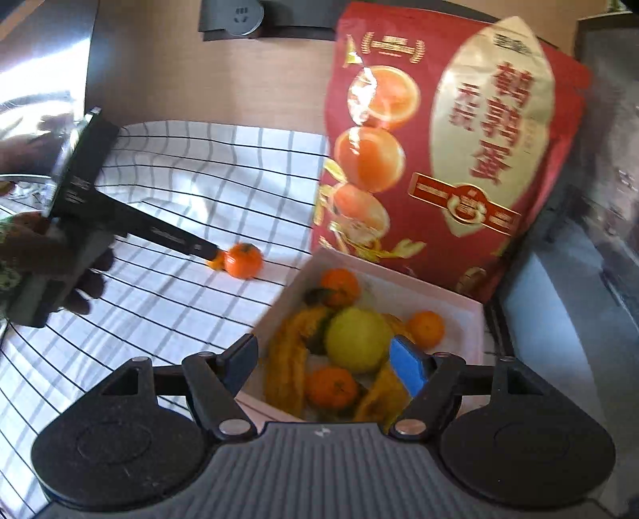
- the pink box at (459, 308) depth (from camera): 30 cm
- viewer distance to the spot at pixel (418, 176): 27 cm
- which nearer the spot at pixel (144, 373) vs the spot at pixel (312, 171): the spot at pixel (144, 373)
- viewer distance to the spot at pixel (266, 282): 37 cm
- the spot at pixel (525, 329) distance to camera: 27 cm
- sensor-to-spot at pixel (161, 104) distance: 39 cm
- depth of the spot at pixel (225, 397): 7 cm
